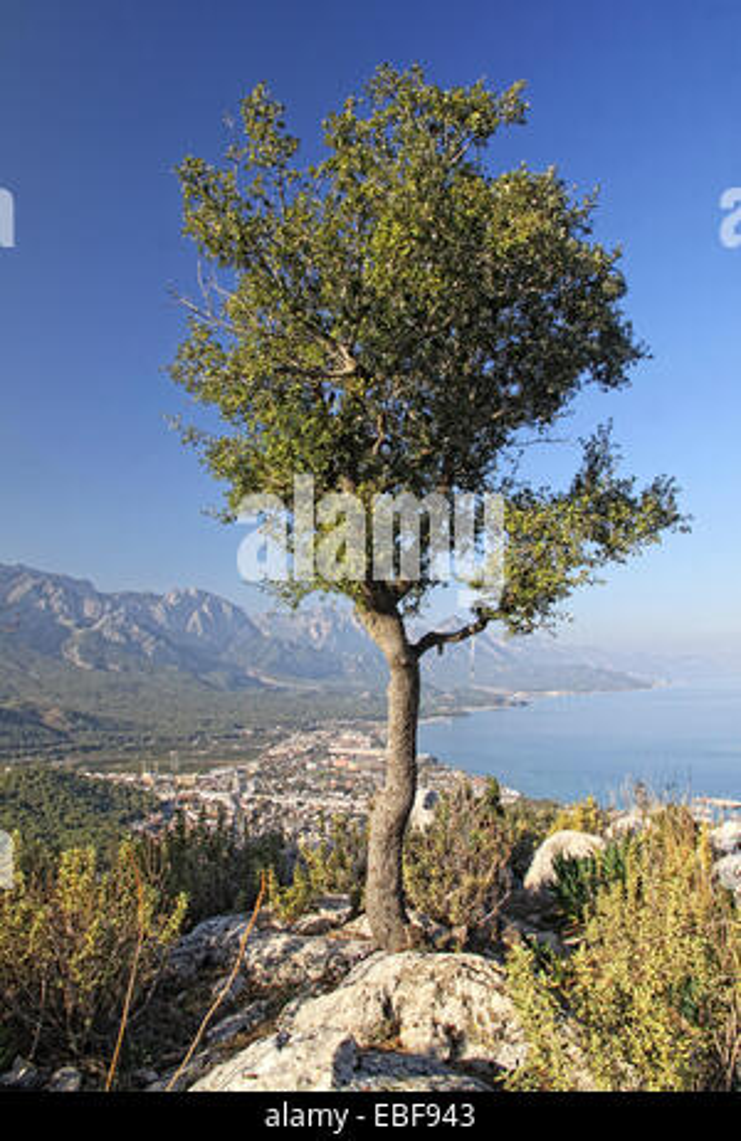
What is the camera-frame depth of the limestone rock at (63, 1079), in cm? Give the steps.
Edge pixels: (49, 1080), (82, 1080)
True size across the line of sight ≈ 24.1 cm
Size in pixels = 82 − 49 = 33 px
Focal length ≈ 580 px
Depth = focal length × true size ÷ size in pixels = 580 × 24.1 ÷ 33 = 423.6 cm
